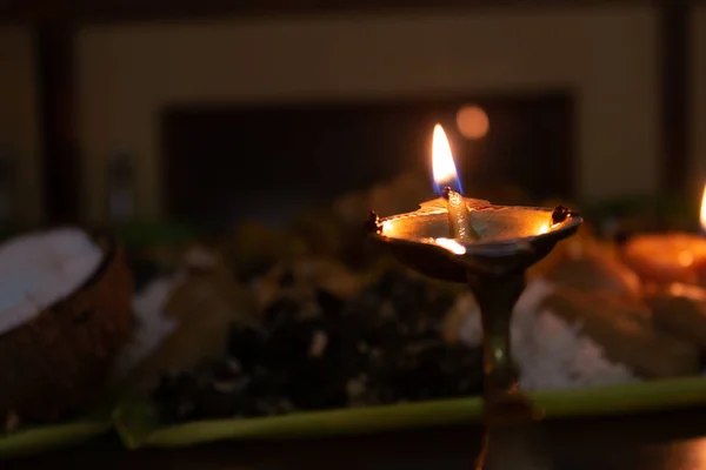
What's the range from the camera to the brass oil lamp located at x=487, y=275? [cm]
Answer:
38.9 cm.
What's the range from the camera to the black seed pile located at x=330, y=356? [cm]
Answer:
54.8 cm.
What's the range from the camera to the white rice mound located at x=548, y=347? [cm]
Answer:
57.6 cm.
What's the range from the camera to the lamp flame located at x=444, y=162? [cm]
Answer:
42.7 cm.
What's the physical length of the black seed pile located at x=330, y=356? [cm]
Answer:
Around 14.7 cm, longest side.
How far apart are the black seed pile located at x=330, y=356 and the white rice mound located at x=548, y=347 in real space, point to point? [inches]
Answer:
Around 4.2 in.
